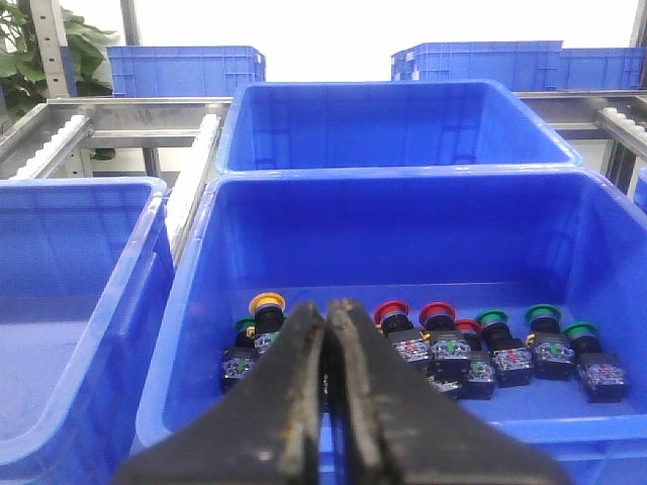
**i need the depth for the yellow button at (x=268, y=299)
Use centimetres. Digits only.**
52.1

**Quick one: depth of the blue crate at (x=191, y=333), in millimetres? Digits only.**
380

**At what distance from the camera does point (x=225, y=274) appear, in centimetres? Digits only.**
54.7

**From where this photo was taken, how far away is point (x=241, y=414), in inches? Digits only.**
2.7

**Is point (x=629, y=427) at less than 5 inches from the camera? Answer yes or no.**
No.

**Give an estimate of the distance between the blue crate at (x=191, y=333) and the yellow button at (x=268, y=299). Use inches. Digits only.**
5.8

